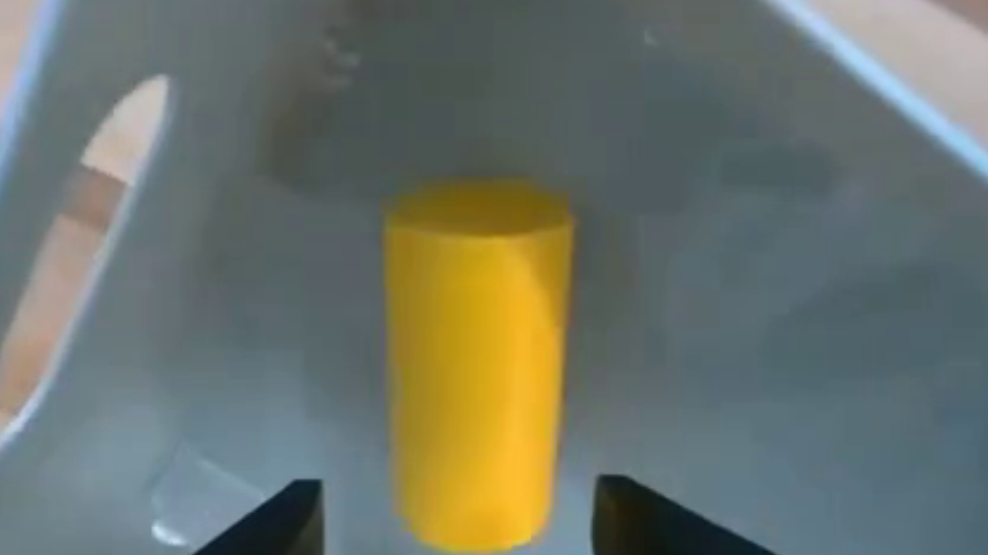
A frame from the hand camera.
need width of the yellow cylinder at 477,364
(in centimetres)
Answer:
3.0
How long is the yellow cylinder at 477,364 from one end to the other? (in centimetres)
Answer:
6.6
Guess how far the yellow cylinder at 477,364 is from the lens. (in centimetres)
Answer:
12.6
